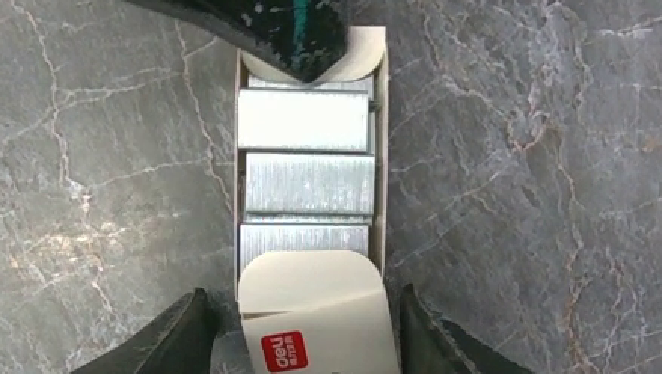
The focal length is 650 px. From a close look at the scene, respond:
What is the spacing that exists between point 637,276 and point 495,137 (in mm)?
50

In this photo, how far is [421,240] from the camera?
0.503ft

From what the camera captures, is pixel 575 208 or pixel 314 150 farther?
pixel 575 208

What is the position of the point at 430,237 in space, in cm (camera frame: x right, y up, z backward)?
(2.3, -1.2, -15.3)

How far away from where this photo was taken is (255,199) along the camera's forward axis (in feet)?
0.439

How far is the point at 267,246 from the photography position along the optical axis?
132mm

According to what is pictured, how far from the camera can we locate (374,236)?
0.471 ft

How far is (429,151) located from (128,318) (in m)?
0.080

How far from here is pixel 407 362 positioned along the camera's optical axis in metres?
0.132

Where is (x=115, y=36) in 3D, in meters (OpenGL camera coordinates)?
(-0.047, 0.032, -0.142)

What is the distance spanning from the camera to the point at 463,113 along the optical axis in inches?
5.91

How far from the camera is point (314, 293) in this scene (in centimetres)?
12.9

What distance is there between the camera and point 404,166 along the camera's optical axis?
151 mm

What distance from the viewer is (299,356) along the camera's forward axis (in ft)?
0.424

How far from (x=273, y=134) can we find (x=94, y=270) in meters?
0.055

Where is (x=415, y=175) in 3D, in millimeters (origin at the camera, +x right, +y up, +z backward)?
(19, 2, -151)

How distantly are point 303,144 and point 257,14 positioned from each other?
2.9 centimetres

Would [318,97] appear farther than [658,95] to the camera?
No

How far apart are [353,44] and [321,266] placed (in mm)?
44

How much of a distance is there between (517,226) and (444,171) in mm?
22

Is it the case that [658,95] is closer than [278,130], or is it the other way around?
[278,130]
